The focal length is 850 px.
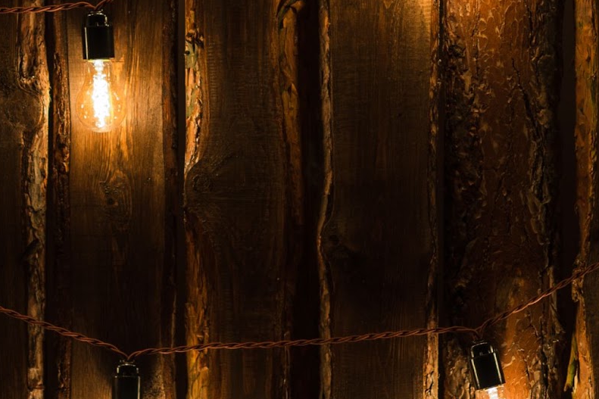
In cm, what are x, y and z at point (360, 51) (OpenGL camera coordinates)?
(16, 39, -224)

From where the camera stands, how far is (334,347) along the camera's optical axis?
2.30 metres

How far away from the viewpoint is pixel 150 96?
222 cm

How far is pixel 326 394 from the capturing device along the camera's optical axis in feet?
7.62

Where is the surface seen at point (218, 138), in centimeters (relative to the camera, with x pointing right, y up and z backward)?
(-21, 16, -223)

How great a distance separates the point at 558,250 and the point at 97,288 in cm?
123

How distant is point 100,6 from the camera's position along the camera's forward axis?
2.14 m

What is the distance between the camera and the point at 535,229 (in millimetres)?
2359

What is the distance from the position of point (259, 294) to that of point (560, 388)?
848mm

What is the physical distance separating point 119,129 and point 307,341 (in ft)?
2.43

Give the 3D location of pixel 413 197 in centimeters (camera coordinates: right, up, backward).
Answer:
(29, 1, -229)

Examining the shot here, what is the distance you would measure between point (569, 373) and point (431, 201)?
62 cm

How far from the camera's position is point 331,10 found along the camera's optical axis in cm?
223

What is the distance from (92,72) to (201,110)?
31 cm

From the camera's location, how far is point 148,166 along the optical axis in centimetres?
223

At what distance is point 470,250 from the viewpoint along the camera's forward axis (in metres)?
2.36

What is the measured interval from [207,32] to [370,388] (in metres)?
1.03

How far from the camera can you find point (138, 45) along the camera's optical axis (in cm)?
220
